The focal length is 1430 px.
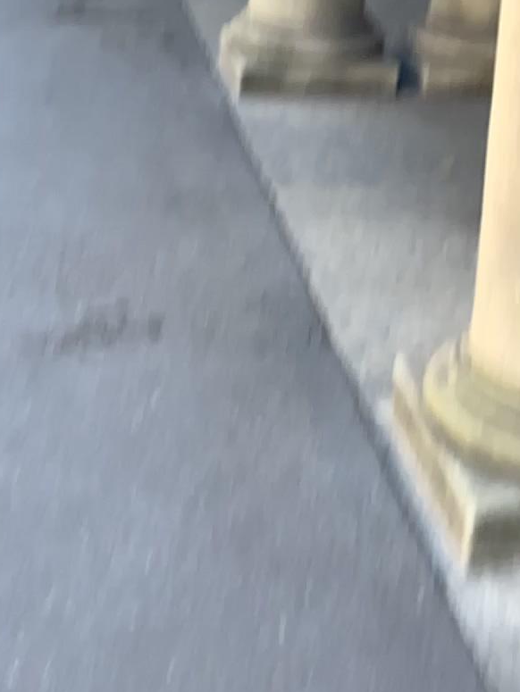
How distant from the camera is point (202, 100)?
4.93 meters

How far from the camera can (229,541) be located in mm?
2489

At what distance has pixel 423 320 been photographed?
331 centimetres

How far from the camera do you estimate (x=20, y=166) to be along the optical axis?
4.27 m

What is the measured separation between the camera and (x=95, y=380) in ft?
9.99

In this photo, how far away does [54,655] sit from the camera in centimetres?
222

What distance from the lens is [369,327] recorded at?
3283mm

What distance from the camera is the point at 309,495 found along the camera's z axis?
2616 mm
